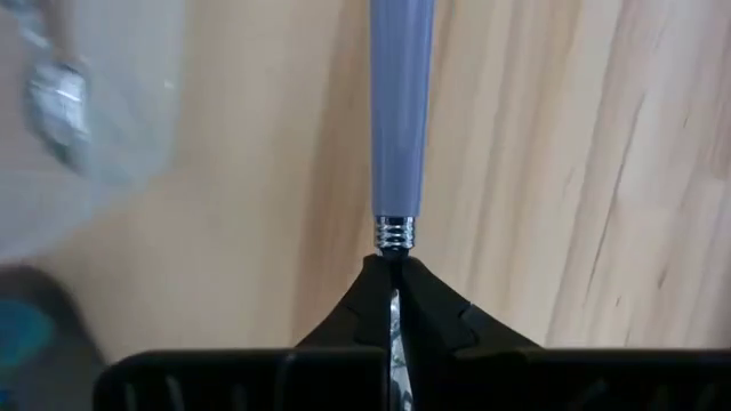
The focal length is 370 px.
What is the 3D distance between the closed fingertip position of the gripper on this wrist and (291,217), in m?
0.09

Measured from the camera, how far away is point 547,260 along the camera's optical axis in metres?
0.21

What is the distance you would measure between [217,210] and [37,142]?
0.08m

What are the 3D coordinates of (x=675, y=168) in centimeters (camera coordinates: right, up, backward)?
(18.6, 2.3, -21.7)

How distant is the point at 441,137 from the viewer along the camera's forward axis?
0.19 meters

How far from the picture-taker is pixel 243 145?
0.570 feet

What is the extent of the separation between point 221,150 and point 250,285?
0.07 metres

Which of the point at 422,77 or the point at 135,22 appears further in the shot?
the point at 135,22

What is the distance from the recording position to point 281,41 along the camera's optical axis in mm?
170

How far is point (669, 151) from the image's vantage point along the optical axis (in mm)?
215

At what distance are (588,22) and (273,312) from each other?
0.22 meters

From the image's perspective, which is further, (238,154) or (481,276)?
(481,276)

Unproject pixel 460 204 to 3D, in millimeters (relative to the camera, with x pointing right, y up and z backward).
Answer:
(53, 1, -198)

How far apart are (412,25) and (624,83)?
0.17 m

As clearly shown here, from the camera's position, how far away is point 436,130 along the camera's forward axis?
0.620ft

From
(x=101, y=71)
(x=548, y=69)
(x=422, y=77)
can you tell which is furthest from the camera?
(x=548, y=69)

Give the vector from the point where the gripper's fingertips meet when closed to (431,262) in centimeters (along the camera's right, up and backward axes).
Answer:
(2.7, -1.1, -9.1)

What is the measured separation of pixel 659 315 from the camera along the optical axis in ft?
0.77

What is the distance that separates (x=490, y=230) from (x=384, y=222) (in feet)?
0.38

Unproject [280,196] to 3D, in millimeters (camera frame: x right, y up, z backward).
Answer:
(-40, 5, -180)

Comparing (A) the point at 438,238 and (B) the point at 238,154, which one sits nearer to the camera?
(B) the point at 238,154

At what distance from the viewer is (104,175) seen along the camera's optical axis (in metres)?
0.16

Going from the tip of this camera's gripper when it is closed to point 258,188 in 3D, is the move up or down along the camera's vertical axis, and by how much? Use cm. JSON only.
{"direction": "up", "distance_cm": 2.7}

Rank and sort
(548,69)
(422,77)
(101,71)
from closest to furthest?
(422,77)
(101,71)
(548,69)

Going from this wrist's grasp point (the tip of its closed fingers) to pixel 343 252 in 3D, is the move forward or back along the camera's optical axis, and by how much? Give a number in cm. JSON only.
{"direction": "forward", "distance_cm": 8.1}

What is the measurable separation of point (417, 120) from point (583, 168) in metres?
0.15

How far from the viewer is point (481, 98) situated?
0.624 ft
